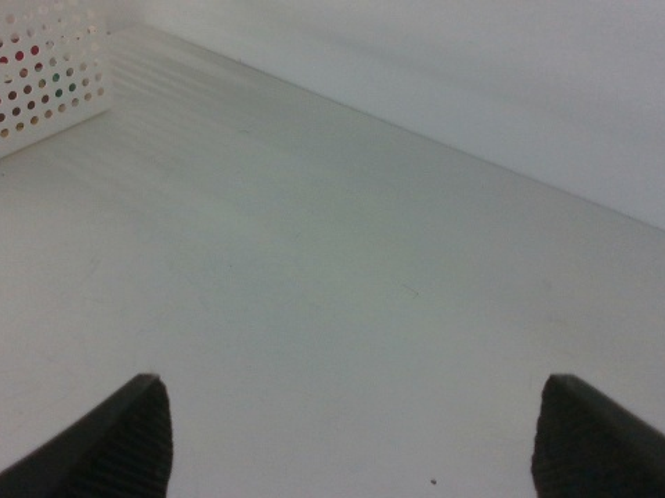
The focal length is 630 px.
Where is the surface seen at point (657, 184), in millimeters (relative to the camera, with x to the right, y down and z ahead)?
(278, -55, 544)

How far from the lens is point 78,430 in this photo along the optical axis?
92 mm

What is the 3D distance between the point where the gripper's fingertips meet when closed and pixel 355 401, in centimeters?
29.5

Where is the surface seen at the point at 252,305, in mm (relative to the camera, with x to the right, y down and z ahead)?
(-59, 42, 464)

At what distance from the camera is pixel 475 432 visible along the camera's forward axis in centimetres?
39.3

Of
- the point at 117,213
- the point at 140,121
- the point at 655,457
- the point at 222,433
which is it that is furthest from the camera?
the point at 140,121

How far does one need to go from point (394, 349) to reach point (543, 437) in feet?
1.069

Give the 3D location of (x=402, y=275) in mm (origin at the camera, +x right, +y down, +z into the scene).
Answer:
(55, 21, 495)

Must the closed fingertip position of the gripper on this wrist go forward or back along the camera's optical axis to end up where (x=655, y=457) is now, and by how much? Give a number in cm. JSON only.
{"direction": "back", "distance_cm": 3.3}

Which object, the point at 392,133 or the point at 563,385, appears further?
the point at 392,133

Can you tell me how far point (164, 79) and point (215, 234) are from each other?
291 millimetres

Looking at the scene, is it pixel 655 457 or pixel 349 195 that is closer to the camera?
pixel 655 457

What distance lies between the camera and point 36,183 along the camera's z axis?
56.3cm

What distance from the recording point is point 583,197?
0.587m

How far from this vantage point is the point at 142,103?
0.681 meters

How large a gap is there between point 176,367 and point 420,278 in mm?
197

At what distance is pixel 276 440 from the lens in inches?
15.03

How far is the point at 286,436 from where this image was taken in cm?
38.5

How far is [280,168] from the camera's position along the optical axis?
599mm

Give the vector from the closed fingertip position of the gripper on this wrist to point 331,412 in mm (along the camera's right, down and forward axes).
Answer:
(-6, 73, 280)

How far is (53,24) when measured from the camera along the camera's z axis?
557 mm

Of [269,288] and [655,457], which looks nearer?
[655,457]

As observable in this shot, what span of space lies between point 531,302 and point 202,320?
0.246 meters

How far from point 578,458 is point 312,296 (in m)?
0.375

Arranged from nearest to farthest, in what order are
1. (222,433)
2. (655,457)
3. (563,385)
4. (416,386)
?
(655,457), (563,385), (222,433), (416,386)

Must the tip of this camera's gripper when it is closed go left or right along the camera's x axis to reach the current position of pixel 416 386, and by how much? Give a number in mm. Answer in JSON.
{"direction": "right", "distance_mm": 50}

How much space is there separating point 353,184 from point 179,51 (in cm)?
34.1
